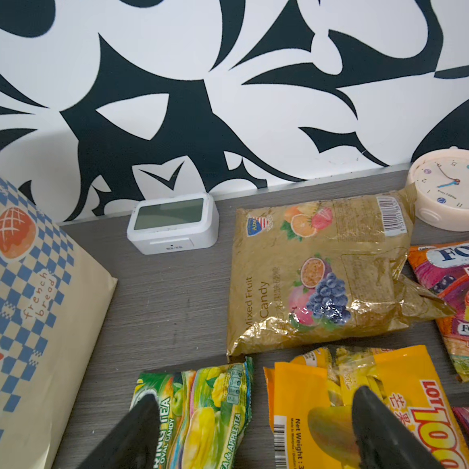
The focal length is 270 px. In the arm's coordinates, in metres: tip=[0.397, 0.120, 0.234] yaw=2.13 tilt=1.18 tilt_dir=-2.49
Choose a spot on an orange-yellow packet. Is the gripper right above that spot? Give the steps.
Orange-yellow packet: pixel (317, 382)
Where the gripper would land: (305, 451)
Offset right in the picture ≈ 0.016 m
Offset up in the picture ≈ 0.049 m
Picture right, in the arm's axes = (cos(yaw), sin(yaw)) = (cos(2.13), sin(2.13)) = (-0.531, 0.848)
Picture up, in the arm's axes = (-sin(yaw), cos(yaw)) = (-0.848, -0.531)
Move = offset right · picture right + offset up · picture up = 0.016 · (-0.531, 0.848) + 0.049 · (-0.848, -0.531) = (-0.050, -0.012) m
Target = tip + move = (0.397, 0.120) + (-0.050, -0.012) = (0.347, 0.108) m
Distance to move = √((-0.050)² + (-0.012)²) = 0.051 m
Lined up (within 0.02 m)? 0.051 ≥ 0.02, so no
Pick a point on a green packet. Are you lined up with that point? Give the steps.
Green packet: pixel (205, 399)
Where the gripper would land: (305, 451)
Offset right in the picture ≈ -0.101 m
Offset up in the picture ≈ 0.043 m
Picture right, in the arm's axes = (cos(yaw), sin(yaw)) = (cos(2.13), sin(2.13)) = (-0.531, 0.848)
Picture up, in the arm's axes = (-sin(yaw), cos(yaw)) = (-0.848, -0.531)
Move = offset right · picture right + offset up · picture up = -0.101 · (-0.531, 0.848) + 0.043 · (-0.848, -0.531) = (0.017, -0.108) m
Target = tip + move = (0.397, 0.120) + (0.017, -0.108) = (0.414, 0.012) m
Distance to move = √(0.017² + (-0.108)²) = 0.109 m
Lined up (within 0.02 m)? 0.109 ≥ 0.02, so no
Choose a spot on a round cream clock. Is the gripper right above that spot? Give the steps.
Round cream clock: pixel (465, 185)
Where the gripper would land: (305, 451)
Offset right in the picture ≈ 0.247 m
Offset up in the picture ≈ 0.280 m
Picture right, in the arm's axes = (cos(yaw), sin(yaw)) = (cos(2.13), sin(2.13)) = (-0.531, 0.848)
Picture up, in the arm's axes = (-sin(yaw), cos(yaw)) = (-0.848, -0.531)
Move = offset right · picture right + offset up · picture up = 0.247 · (-0.531, 0.848) + 0.280 · (-0.848, -0.531) = (-0.369, 0.061) m
Target = tip + move = (0.397, 0.120) + (-0.369, 0.061) = (0.028, 0.181) m
Distance to move = √((-0.369)² + 0.061²) = 0.374 m
Lined up (within 0.02 m)? 0.374 ≥ 0.02, so no
